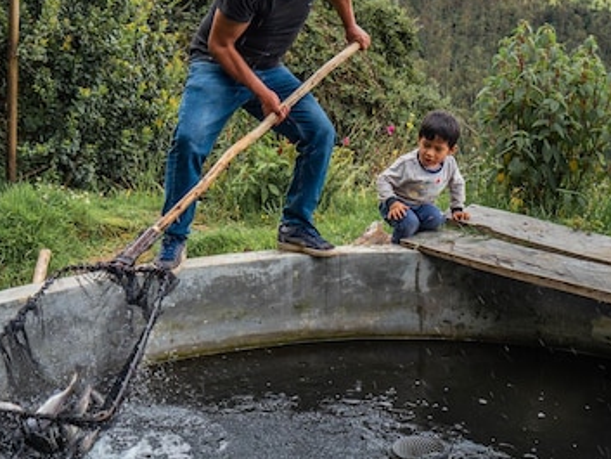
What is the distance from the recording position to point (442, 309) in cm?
472

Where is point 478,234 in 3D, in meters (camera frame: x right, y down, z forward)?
(1.02, 0.03, 4.83)

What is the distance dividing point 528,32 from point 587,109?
0.69 metres

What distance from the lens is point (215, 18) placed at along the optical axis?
149 inches

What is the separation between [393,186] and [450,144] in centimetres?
44

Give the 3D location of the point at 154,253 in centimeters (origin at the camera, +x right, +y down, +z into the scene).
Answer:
(-92, 15, 503)

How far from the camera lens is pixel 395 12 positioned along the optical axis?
1239cm

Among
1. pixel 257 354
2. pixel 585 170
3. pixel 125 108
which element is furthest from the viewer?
pixel 125 108

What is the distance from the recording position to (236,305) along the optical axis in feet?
14.4

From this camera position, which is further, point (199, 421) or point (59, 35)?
point (59, 35)

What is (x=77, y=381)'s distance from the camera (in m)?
3.61

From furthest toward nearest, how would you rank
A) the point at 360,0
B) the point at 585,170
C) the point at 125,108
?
the point at 360,0 > the point at 125,108 > the point at 585,170

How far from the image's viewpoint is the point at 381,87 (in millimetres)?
11757

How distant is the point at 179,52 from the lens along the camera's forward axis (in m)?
7.36

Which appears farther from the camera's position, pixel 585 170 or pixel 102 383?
pixel 585 170

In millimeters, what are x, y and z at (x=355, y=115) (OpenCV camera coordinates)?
(679, -1550, 11070)

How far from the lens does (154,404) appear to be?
3.83m

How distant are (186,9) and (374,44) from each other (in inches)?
120

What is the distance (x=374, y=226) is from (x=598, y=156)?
1.59 metres

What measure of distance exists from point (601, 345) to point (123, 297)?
8.49 ft

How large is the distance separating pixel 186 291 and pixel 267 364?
1.87ft

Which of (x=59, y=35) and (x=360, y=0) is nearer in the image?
(x=59, y=35)

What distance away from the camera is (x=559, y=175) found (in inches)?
218
